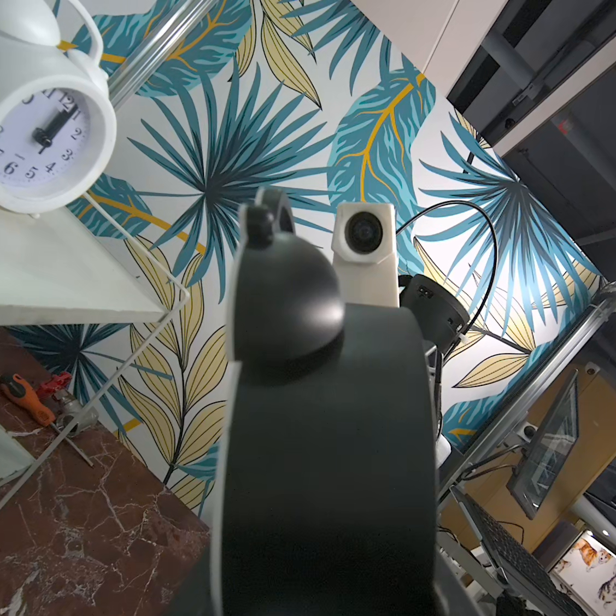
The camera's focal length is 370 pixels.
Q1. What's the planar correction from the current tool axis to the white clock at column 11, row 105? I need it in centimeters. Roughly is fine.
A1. 15 cm left, 10 cm up

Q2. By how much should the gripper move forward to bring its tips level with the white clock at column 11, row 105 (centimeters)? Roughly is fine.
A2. Approx. 15 cm

